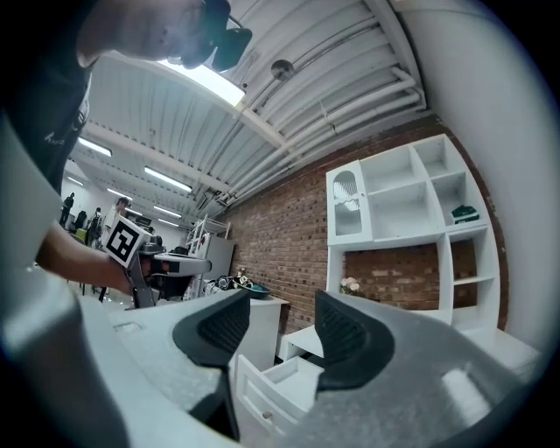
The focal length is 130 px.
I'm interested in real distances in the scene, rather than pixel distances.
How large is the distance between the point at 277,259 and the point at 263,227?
2.272 feet

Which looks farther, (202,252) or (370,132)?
(202,252)

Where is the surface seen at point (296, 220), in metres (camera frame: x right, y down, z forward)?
(0.221, -0.057, 1.715)

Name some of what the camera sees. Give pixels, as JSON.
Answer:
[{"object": "open drawer", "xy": [282, 378]}]

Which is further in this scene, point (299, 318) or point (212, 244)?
point (212, 244)

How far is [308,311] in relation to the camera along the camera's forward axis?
3.815 ft

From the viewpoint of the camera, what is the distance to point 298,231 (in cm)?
161.7

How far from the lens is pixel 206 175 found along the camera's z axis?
298.8 cm

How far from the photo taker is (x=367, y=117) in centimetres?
101.0

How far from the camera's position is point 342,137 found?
135.1cm

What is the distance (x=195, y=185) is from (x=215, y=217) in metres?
1.767

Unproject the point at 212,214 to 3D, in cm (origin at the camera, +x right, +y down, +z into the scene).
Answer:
(-256.9, -36.9, 474.4)

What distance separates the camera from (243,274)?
2.210 meters

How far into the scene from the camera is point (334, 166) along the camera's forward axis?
4.990 feet

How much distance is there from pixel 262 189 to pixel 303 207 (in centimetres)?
131.6

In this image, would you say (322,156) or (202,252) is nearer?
(322,156)

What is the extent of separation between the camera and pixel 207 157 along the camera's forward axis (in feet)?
8.109

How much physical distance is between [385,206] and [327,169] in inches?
36.75
